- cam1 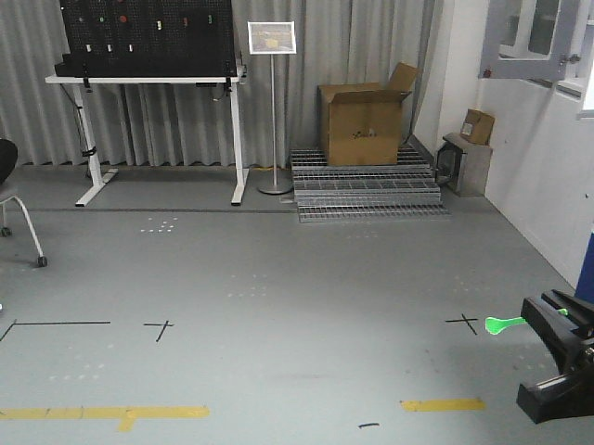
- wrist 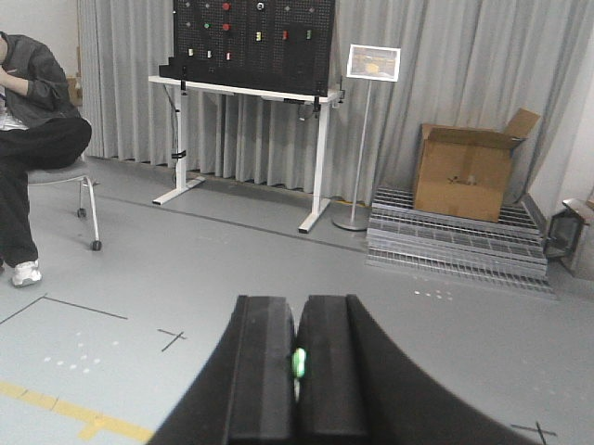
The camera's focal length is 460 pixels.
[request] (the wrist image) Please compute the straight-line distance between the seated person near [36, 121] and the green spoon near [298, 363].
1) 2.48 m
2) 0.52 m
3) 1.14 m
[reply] 1)
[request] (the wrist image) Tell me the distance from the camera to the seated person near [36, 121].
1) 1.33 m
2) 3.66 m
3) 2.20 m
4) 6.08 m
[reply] 3)
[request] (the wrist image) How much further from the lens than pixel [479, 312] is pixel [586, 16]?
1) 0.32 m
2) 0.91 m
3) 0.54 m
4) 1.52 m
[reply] 3)
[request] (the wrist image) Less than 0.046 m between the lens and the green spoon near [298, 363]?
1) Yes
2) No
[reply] 2)
